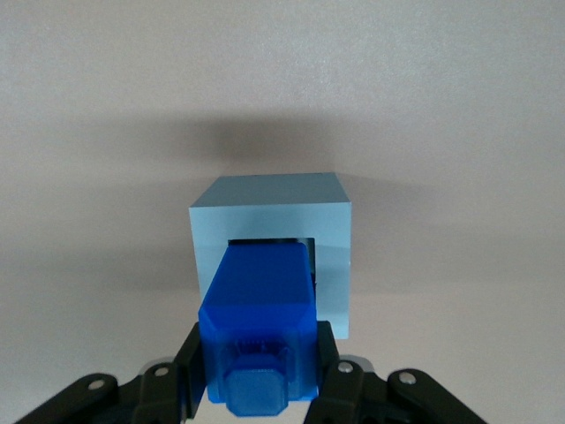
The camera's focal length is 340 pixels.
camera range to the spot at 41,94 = 24.6 centimeters.
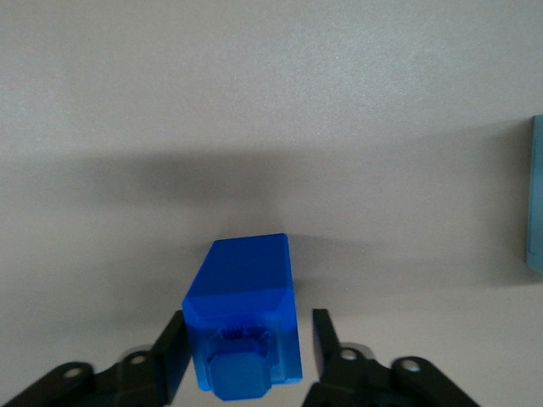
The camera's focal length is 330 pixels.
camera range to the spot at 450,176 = 18.8 centimeters.
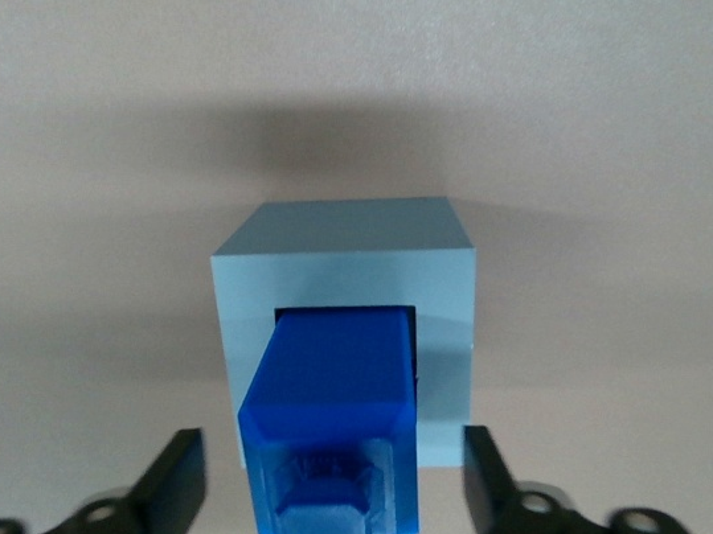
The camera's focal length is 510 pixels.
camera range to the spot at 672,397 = 27.5 centimeters.
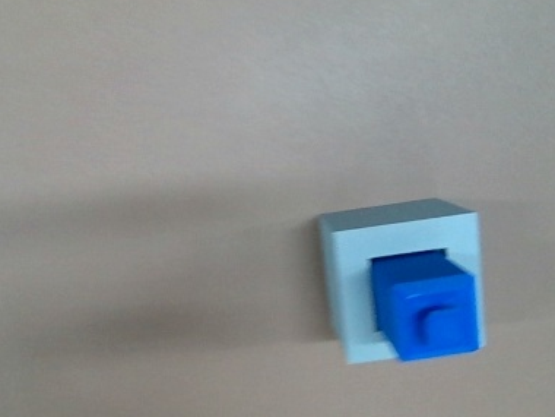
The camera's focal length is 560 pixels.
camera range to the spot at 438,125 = 43.4 centimeters.
